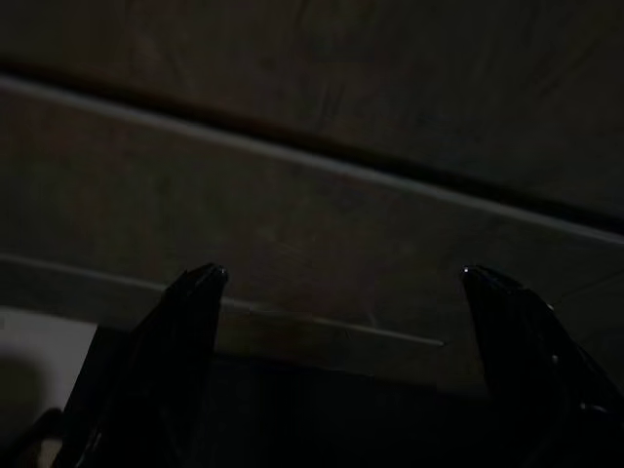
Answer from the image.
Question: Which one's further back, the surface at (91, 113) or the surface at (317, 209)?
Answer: the surface at (317, 209)

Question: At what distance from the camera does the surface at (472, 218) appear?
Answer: 0.242 m

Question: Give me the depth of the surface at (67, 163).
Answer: 0.236 m

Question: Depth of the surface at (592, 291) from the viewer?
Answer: 0.306 m

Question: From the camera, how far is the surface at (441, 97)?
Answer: 0.167 m

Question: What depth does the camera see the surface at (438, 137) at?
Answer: 0.188 m

